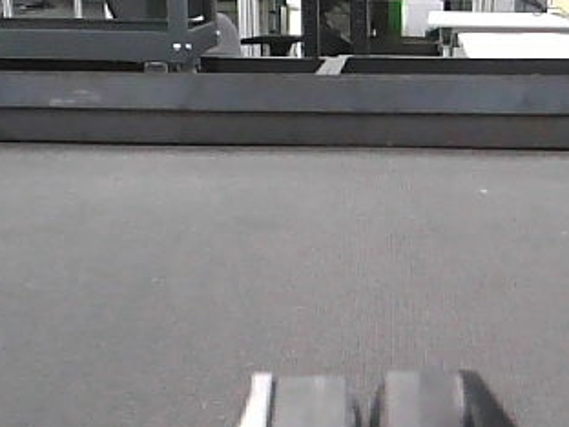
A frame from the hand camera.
Euclidean pixel [434, 117]–pixel [205, 214] (cm): 32
farther one between pixel [434, 117] and pixel [225, 302]: pixel [434, 117]
3D distance between pixel [445, 407] and pixel [108, 309] (cm): 51
nearest pick (pixel [39, 265], pixel [445, 407]): pixel [445, 407]
